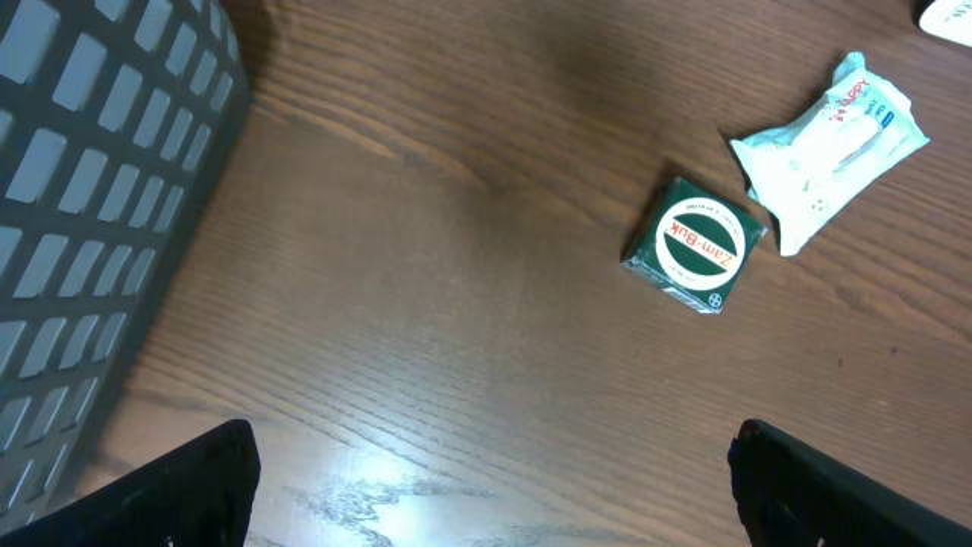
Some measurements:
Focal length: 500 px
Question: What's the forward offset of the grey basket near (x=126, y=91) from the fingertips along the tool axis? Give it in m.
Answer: 0.137 metres in the pointing direction.

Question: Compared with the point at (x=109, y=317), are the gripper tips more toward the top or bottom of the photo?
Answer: The gripper tips are closer to the bottom edge than the point at (x=109, y=317).

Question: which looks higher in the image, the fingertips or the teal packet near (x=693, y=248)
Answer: In the image, the teal packet near (x=693, y=248) appears higher than the fingertips.

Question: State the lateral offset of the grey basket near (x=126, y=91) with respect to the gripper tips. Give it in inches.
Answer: Probably 5.7 inches left.

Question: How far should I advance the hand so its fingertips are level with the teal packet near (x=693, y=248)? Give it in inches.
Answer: Roughly 8.0 inches ahead of the tips.

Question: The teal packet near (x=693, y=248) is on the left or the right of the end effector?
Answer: Going by the photo, right.

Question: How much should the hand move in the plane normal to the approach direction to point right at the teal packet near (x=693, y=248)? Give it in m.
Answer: Shift 0.123 metres right and 0.044 metres down.

